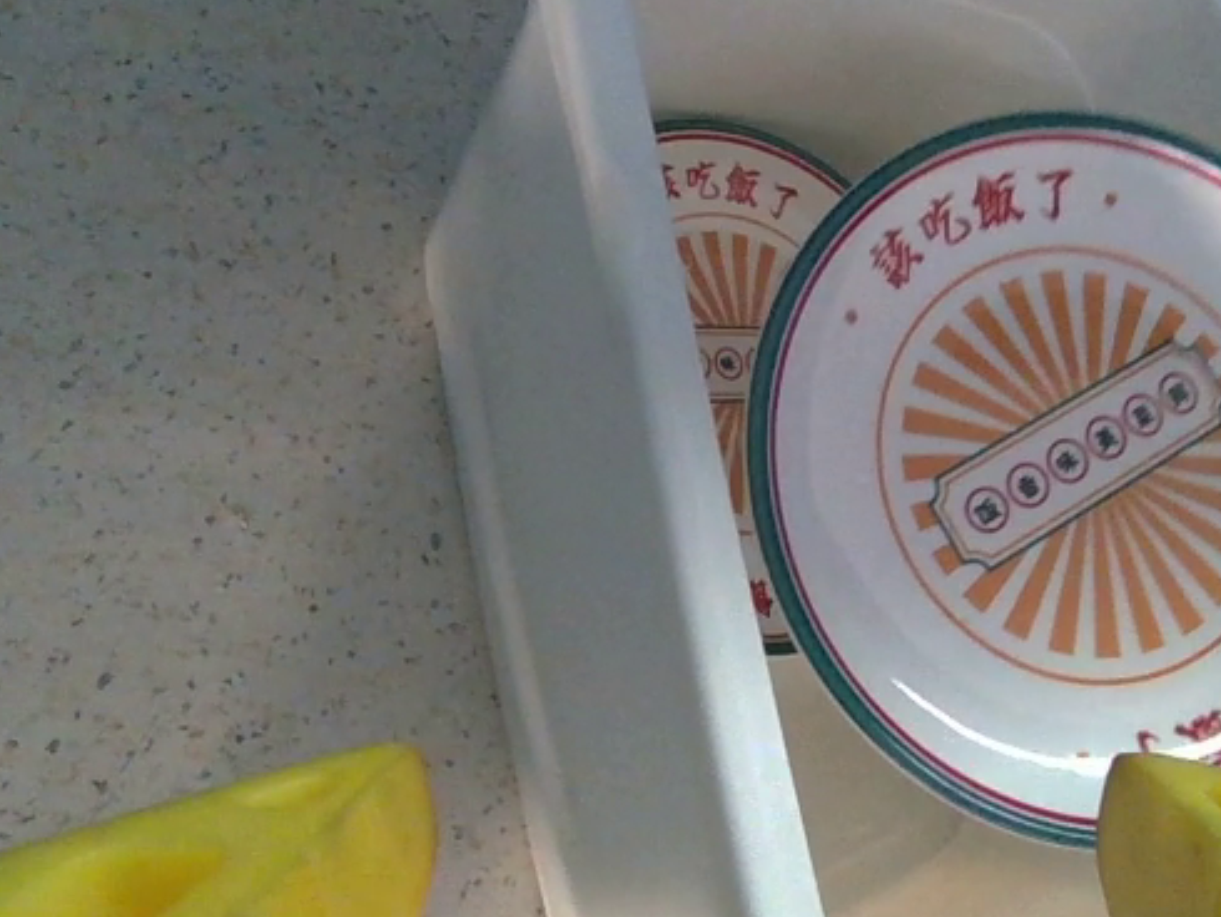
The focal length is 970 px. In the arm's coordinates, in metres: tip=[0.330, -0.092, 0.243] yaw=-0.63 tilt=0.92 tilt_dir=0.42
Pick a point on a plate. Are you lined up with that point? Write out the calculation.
Plate: at (1090, 447)
Spot straight below the gripper: (329, 753)
Gap right in the image ≈ 0.146 m
Gap up in the image ≈ 0.078 m
Image right, in the arm's axes = (cos(yaw), sin(yaw)) = (cos(-0.63), sin(-0.63)) = (0.808, -0.589)
Image up, in the arm's axes = (-sin(yaw), cos(yaw)) = (0.589, 0.808)
Move = gap right * image right + gap up * image up = 0.146 * (0.808, -0.589) + 0.078 * (0.589, 0.808) = (0.164, -0.023) m
New position = tip + move = (0.330, -0.092) + (0.164, -0.023) = (0.494, -0.115) m
Distance to move = sqrt(0.164^2 + (-0.023)^2) = 0.166 m
Lined up (within 0.02 m)? 0.166 >= 0.02, so no
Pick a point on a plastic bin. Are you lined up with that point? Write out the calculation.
Plastic bin: at (853, 1)
Spot straight below the gripper: (329, 753)
Gap right in the image ≈ 0.097 m
Gap up in the image ≈ 0.215 m
Image right, in the arm's axes = (cos(yaw), sin(yaw)) = (cos(-0.63), sin(-0.63)) = (0.808, -0.589)
Image up, in the arm's axes = (-sin(yaw), cos(yaw)) = (0.589, 0.808)
Move = gap right * image right + gap up * image up = 0.097 * (0.808, -0.589) + 0.215 * (0.589, 0.808) = (0.205, 0.117) m
New position = tip + move = (0.330, -0.092) + (0.205, 0.117) = (0.535, 0.025) m
Distance to move = sqrt(0.205^2 + 0.117^2) = 0.236 m
Lined up (within 0.02 m)? 0.236 >= 0.02, so no
